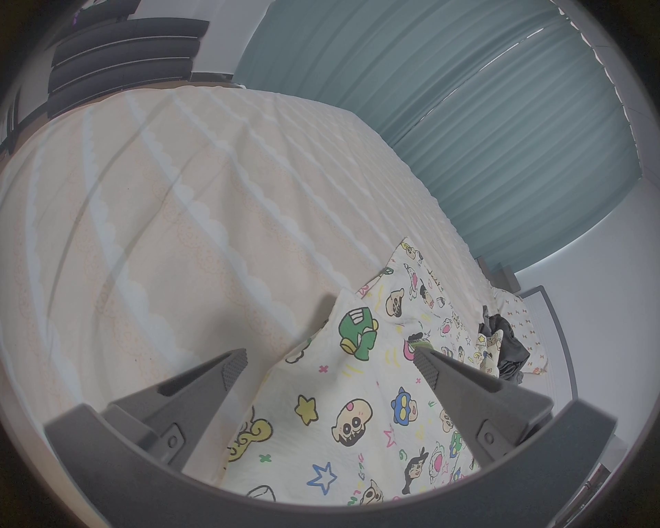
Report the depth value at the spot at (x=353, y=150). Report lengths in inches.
around 17.8 in

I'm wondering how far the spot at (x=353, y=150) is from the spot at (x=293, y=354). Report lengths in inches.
around 20.4 in

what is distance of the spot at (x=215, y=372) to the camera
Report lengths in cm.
around 6.3 cm

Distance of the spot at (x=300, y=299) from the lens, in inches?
around 6.1 in

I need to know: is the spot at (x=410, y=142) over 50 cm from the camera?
yes

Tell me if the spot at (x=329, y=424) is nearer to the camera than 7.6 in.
yes

